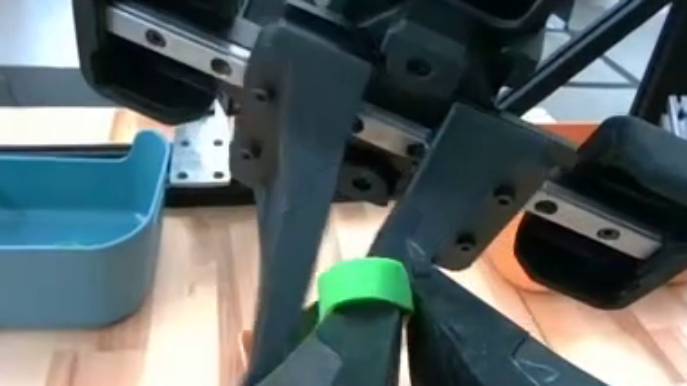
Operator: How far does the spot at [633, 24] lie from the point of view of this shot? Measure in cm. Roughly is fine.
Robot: 48
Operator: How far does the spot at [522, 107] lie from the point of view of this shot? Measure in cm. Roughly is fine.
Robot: 51
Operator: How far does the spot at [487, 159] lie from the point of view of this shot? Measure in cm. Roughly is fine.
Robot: 14
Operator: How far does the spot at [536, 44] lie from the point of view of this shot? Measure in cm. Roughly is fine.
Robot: 16
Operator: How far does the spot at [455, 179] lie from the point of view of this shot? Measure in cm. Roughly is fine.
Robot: 14
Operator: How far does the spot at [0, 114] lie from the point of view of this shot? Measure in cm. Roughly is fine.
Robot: 60
